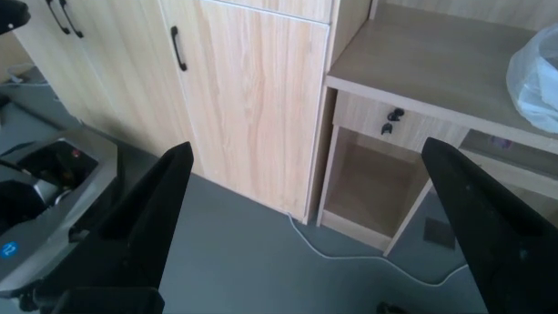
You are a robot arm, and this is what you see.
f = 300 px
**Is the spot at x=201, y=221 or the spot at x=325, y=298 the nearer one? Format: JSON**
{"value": "spot at x=325, y=298"}

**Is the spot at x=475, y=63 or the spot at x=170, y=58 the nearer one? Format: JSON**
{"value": "spot at x=475, y=63"}

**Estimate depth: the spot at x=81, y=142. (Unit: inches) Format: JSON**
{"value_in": 45.5}

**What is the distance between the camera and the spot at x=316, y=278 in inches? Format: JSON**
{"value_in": 41.5}

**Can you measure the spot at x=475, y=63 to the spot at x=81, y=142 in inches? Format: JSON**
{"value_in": 52.1}

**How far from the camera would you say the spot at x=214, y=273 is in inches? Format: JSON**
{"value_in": 41.5}

